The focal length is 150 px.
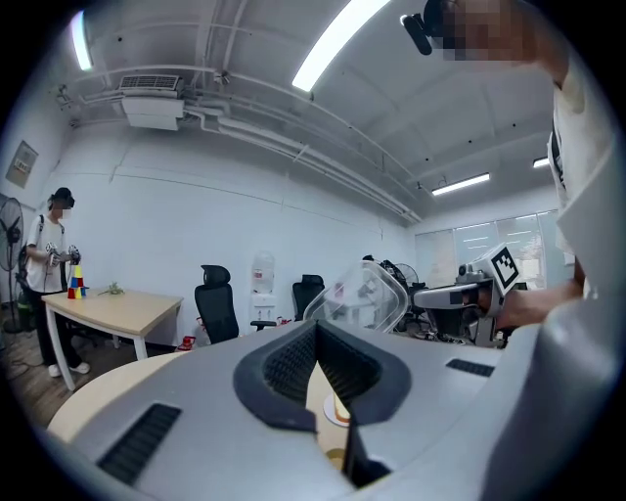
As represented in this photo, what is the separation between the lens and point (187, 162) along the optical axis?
1.484 metres

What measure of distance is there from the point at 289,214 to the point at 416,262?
371.4 cm

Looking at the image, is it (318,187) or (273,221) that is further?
(318,187)

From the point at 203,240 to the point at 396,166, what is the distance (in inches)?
157.65

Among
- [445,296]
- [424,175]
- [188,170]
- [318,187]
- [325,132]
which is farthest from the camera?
[424,175]

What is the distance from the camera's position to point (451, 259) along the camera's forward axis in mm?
2854

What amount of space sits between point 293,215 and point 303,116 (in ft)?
5.396

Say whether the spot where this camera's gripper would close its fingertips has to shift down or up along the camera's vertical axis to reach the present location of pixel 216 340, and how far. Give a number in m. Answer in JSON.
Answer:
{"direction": "down", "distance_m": 0.579}

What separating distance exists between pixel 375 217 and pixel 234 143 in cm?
313.5

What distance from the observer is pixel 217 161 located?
5.597 feet

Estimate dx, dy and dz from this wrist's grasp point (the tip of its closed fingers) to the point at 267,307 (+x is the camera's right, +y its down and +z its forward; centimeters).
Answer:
(-52.7, 62.0, 146.9)

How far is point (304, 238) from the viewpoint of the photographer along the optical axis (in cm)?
223.1

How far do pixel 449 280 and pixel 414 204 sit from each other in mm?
2386

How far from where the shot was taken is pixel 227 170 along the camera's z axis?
177.1 cm

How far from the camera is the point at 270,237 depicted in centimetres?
196.6

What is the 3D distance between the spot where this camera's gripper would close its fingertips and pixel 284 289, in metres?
1.956

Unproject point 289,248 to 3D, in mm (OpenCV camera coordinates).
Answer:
(-344, -10, 2083)

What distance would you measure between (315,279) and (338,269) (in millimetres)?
593

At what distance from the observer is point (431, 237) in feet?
11.071

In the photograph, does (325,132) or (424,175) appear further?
(424,175)

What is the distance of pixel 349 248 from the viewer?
2681mm

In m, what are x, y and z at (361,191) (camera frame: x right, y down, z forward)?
(0.896, -1.070, 2.578)

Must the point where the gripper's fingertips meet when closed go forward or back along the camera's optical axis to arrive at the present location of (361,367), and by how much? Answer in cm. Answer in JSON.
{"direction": "back", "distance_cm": 4.4}

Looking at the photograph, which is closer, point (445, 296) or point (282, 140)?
point (445, 296)

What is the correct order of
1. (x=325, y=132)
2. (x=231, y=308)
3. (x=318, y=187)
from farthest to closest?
1. (x=318, y=187)
2. (x=325, y=132)
3. (x=231, y=308)

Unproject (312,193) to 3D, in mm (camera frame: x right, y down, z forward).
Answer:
(-12, -944, 2423)

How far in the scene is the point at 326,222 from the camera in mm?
2479
